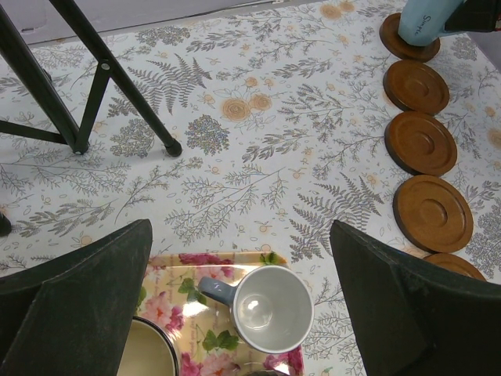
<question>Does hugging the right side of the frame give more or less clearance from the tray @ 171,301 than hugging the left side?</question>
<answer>more</answer>
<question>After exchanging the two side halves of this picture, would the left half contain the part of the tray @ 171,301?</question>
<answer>no</answer>
